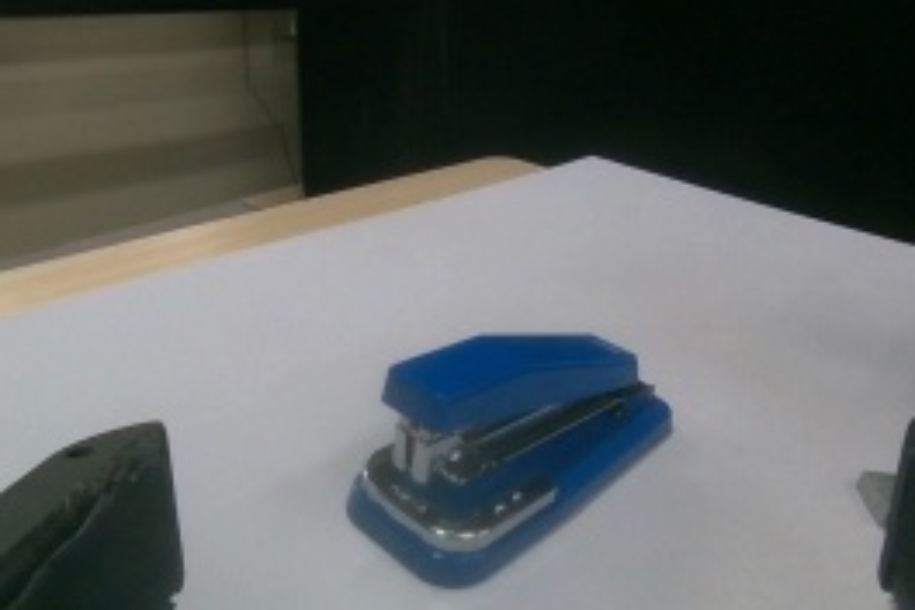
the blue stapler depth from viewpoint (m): 0.242
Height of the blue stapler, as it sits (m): 0.057
